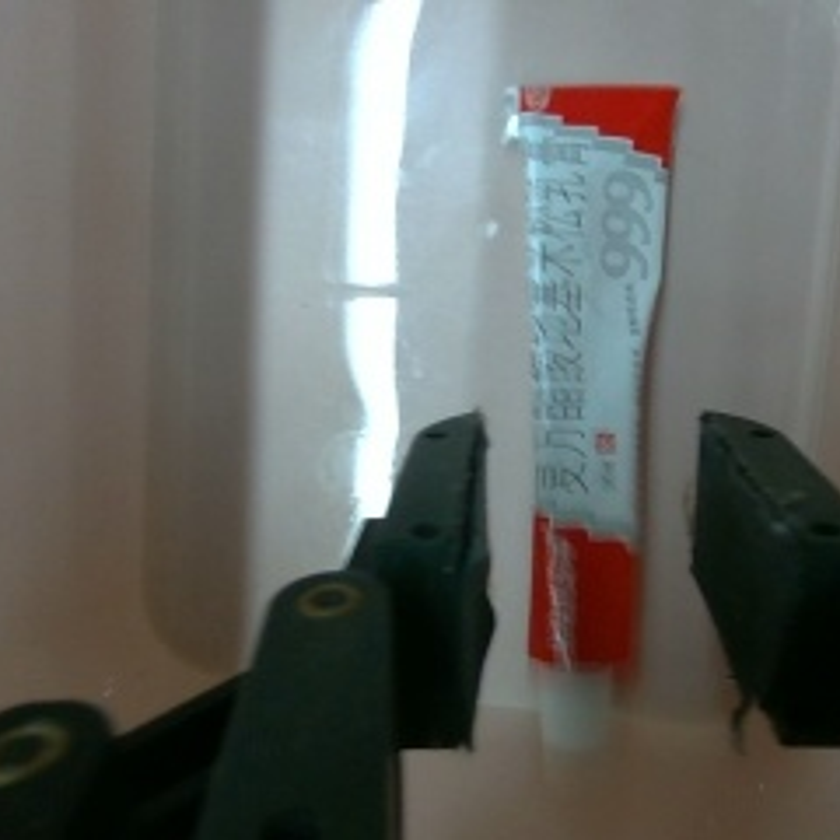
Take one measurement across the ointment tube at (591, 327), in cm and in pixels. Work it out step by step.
True size: about 12.2 cm
Endpoints: (591, 85), (591, 673)
Apparent size = 673 - 85 = 588 px
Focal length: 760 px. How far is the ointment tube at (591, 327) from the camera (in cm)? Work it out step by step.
Distance from the camera = focal length * true size / apparent size = 760 * 12.2 / 588 = 15.8 cm
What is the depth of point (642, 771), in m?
0.17
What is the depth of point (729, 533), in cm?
9.1
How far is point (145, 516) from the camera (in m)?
0.17
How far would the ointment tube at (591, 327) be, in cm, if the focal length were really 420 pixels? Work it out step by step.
Distance from the camera = focal length * true size / apparent size = 420 * 12.2 / 588 = 8.7 cm
